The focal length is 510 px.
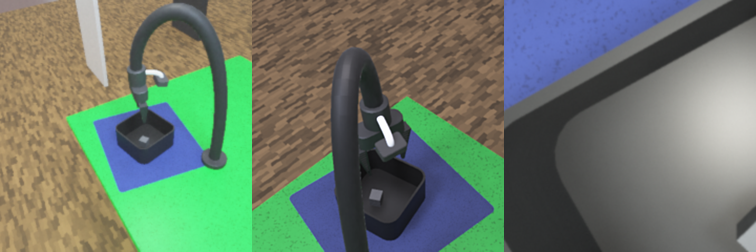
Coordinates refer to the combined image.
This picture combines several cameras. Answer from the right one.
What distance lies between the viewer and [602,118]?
0.864 ft

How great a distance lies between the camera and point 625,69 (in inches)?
8.02

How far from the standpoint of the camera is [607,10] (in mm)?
263

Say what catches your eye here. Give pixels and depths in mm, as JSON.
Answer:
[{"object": "bin", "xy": [701, 154], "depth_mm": 255}]

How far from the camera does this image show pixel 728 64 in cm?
24.9
